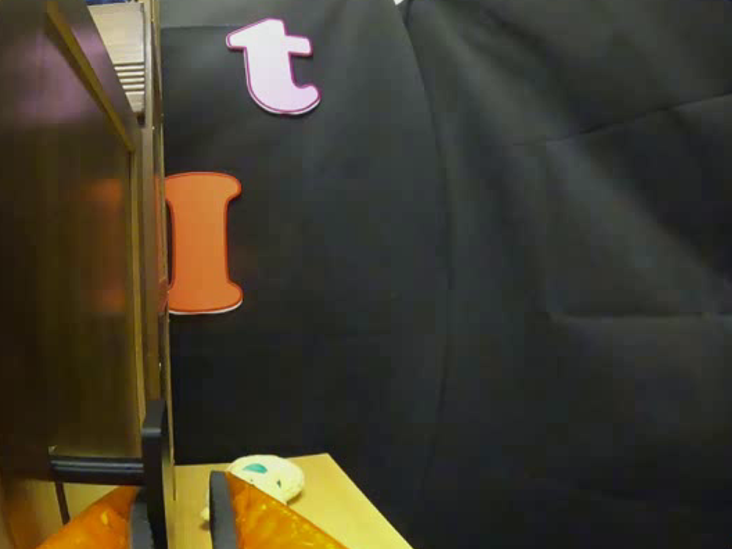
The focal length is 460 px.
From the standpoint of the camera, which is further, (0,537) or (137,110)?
(137,110)

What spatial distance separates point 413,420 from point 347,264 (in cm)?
45.5

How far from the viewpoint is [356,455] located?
0.987 metres

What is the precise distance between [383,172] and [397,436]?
2.308 feet

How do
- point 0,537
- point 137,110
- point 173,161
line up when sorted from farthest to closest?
1. point 173,161
2. point 137,110
3. point 0,537

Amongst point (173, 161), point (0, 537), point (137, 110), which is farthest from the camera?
point (173, 161)

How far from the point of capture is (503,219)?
3.326 feet

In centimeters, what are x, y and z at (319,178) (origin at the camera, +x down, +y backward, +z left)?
(-24.5, -98.9, 9.6)

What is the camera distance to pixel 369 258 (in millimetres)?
1021

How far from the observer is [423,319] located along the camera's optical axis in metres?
1.062

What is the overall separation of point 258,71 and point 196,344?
0.738 m

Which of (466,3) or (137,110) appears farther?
(466,3)

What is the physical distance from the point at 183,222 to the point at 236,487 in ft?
2.667

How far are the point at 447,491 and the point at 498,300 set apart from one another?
1.725ft

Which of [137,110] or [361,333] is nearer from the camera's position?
[137,110]

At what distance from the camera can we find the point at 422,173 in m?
1.098

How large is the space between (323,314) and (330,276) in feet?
0.307

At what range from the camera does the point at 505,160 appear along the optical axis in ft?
3.321

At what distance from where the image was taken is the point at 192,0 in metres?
0.904

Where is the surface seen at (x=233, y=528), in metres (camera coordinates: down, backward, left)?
(0.073, -0.092, 0.026)

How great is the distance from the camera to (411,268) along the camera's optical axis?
1.060 metres

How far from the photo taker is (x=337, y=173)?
1.008 metres

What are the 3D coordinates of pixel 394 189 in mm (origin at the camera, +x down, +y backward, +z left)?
(-227, -1063, -79)
